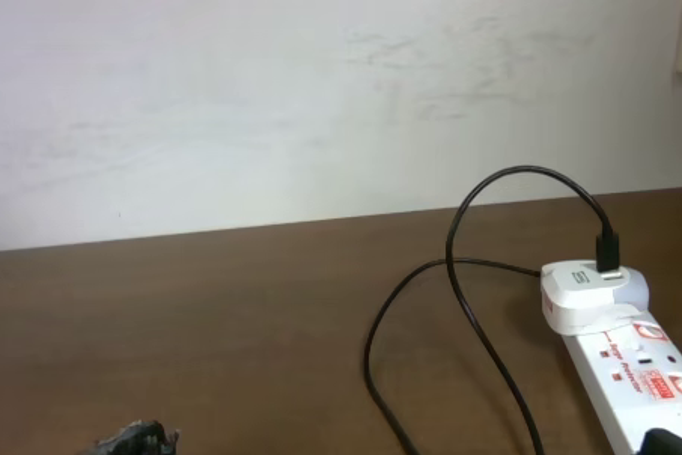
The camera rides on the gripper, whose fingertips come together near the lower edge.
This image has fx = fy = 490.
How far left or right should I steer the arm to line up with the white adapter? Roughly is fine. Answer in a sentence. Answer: Taken left-right from the claw, the white adapter is located 14 cm right.
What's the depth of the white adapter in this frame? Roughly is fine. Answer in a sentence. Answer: Relative to the camera, the white adapter sits at a depth of 29 cm.
